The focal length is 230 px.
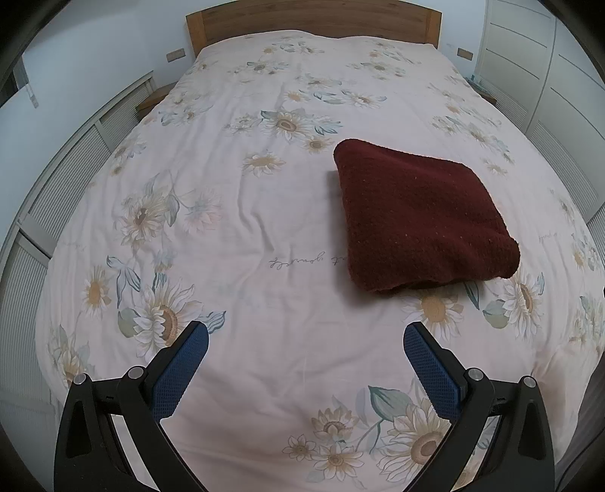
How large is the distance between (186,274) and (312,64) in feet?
3.258

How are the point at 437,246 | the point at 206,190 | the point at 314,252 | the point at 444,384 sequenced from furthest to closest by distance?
the point at 206,190 → the point at 314,252 → the point at 437,246 → the point at 444,384

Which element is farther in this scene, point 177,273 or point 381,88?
point 381,88

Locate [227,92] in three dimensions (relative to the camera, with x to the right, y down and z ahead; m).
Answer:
(-0.282, -0.596, 0.660)

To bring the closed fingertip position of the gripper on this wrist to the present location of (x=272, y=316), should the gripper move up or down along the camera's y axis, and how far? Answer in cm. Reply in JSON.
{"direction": "down", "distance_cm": 3.7}

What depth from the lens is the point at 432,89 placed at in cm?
66.9

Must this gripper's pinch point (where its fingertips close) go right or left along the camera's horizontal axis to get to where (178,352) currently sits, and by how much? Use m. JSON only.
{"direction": "left", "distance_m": 0.051}

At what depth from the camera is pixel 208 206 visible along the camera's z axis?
36.0 centimetres

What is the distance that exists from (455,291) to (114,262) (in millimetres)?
555

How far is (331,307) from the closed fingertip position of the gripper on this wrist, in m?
0.152

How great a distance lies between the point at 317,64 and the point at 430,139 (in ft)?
2.250

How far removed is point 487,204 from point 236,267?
374 millimetres

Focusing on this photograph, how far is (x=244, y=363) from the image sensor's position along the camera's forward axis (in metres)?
0.243

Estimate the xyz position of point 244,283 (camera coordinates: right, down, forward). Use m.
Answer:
(-0.078, 0.035, 0.293)

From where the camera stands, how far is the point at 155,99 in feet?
3.603

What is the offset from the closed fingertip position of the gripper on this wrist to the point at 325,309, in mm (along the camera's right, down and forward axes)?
(25, 29, 144)

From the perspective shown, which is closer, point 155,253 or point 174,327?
point 174,327

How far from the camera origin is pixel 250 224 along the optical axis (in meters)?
0.339

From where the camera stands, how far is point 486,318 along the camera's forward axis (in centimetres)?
25.1

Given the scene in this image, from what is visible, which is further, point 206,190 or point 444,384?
point 206,190

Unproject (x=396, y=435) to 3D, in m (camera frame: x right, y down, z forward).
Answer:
(0.105, 0.206, 0.194)

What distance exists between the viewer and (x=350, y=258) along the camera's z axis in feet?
0.850

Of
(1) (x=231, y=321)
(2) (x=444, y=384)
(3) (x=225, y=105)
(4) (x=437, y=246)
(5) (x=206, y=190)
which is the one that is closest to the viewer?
(2) (x=444, y=384)

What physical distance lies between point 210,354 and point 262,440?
12.1cm

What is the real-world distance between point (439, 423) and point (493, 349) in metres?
0.129

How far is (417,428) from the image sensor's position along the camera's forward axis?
19.5 centimetres

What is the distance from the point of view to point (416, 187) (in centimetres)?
26.6
